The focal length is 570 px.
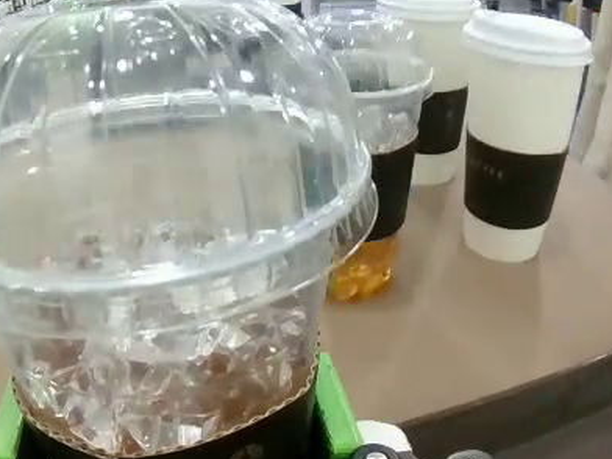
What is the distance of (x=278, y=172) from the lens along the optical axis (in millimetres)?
84

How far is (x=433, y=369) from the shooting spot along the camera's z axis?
314 mm

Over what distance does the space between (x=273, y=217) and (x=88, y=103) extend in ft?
0.10

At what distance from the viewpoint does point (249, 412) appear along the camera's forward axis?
0.10m

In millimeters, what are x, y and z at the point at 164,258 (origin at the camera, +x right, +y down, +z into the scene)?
(-20, 4, 78)

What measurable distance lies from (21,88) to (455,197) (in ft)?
1.45

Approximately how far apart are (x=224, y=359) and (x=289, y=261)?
0.02 meters

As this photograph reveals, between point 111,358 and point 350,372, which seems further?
point 350,372

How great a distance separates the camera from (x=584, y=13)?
9.661ft

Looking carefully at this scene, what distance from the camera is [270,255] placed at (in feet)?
0.27

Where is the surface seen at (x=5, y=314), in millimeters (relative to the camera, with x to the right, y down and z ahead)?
(-44, 13, 75)

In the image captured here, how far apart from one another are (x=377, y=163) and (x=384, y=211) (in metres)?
0.04

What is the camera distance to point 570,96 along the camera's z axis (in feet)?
1.07

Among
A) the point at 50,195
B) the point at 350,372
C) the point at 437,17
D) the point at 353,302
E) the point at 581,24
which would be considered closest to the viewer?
the point at 50,195

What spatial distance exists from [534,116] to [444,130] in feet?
0.46

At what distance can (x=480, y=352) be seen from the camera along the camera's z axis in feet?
1.06

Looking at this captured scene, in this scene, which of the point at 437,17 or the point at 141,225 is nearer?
the point at 141,225

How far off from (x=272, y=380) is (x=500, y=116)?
0.29m

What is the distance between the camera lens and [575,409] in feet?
0.88

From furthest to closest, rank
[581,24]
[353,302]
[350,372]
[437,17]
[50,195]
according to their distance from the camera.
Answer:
[581,24] → [437,17] → [353,302] → [350,372] → [50,195]

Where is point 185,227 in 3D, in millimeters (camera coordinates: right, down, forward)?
(-17, 0, 79)

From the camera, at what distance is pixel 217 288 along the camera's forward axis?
8.0cm

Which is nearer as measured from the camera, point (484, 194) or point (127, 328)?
point (127, 328)
